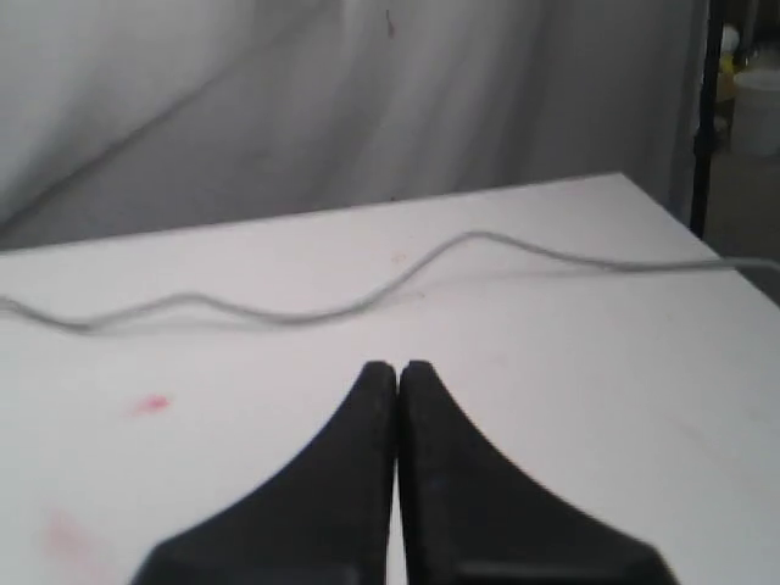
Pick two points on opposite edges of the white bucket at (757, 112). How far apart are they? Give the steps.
True size ~ 39.7 cm
Opposite edges: (755, 71), (755, 155)
Size in pixels = 155 - 71 = 84 px
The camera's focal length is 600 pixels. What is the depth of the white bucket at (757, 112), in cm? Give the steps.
Depth = focal length * true size / size in pixels = 600 * 39.7 / 84 = 283.6 cm
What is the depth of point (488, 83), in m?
0.941
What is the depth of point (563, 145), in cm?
100.1
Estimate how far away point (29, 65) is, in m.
0.826
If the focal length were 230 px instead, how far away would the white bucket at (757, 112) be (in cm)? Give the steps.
Depth = focal length * true size / size in pixels = 230 * 39.7 / 84 = 108.7 cm
